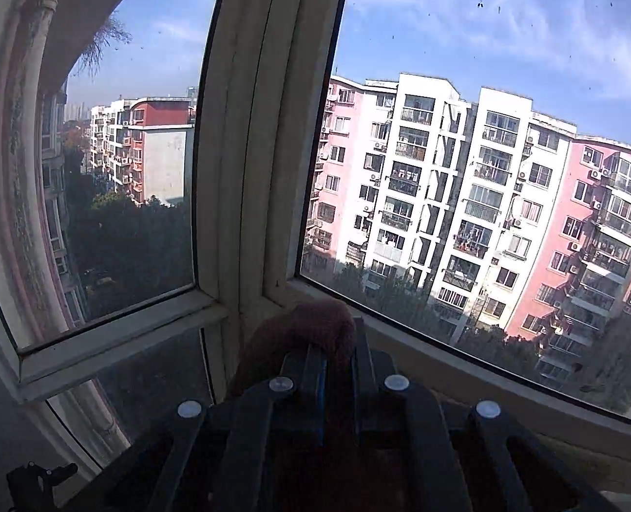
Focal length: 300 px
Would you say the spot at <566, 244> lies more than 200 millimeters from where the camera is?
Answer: yep
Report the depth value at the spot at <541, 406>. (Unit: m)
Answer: Looks like 0.261 meters.
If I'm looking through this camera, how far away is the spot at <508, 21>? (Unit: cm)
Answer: 19.5 centimeters, roughly.
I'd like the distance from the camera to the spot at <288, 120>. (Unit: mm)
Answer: Somewhere near 358 millimeters.
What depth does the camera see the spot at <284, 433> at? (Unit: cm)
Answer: 6.3 centimeters from the camera.
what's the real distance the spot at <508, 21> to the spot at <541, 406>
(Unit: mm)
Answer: About 461 millimeters, straight-line.
